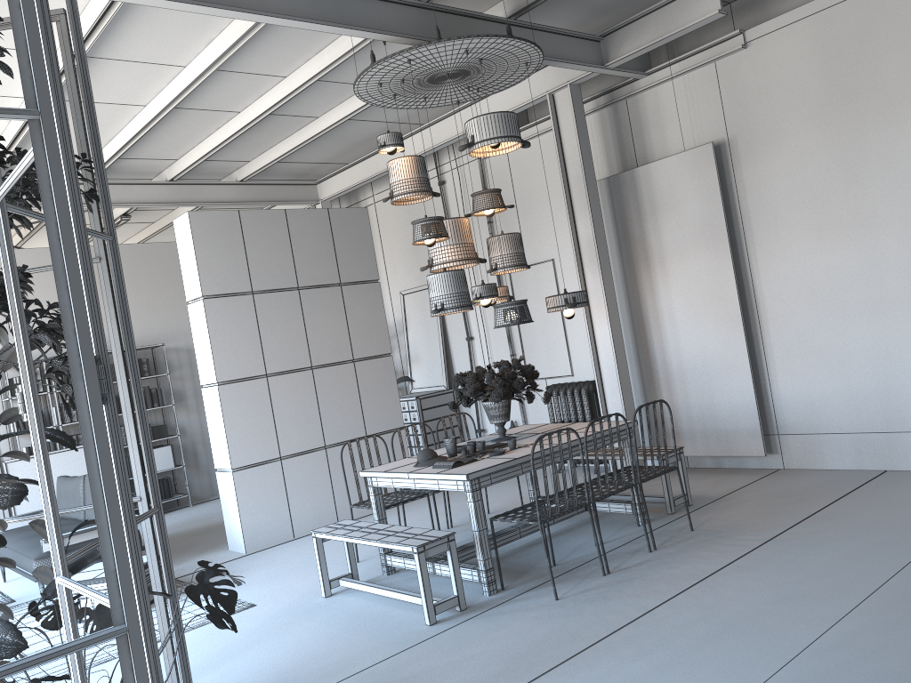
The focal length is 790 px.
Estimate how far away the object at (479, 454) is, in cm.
561.8
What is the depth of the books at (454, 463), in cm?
541.1
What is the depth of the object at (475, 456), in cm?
571.0
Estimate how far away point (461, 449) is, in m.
5.99
